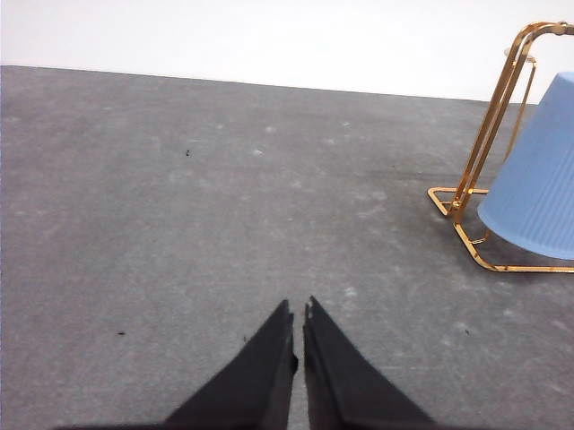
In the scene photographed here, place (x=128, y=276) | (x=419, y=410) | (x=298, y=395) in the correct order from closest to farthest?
1. (x=419, y=410)
2. (x=298, y=395)
3. (x=128, y=276)

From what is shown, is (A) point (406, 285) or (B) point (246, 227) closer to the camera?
(A) point (406, 285)

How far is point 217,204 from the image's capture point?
0.373m

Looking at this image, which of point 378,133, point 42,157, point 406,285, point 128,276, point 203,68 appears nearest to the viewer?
point 128,276

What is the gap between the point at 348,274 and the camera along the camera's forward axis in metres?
0.312

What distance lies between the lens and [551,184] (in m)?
0.269

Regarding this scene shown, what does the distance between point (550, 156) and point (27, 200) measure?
403mm

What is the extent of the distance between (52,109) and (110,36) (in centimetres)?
19.1

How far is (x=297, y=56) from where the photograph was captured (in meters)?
0.673

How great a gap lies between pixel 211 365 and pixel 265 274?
84 millimetres

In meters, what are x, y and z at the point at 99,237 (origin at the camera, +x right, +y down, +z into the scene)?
(-0.155, 0.018, 0.318)

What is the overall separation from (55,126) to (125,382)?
36.9cm

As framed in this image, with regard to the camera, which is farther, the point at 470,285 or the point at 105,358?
the point at 470,285

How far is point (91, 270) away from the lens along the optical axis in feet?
0.940

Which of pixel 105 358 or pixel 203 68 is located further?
pixel 203 68

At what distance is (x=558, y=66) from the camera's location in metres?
0.713

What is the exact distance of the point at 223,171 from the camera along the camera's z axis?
42.6cm

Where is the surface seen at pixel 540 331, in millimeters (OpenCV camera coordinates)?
(166, 81, 282)

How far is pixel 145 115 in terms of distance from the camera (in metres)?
0.531

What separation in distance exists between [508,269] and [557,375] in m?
0.099

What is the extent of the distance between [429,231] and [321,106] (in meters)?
0.334

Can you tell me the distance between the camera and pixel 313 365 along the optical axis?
0.095 m

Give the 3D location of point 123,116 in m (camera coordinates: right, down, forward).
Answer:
(-0.221, -0.123, 0.517)
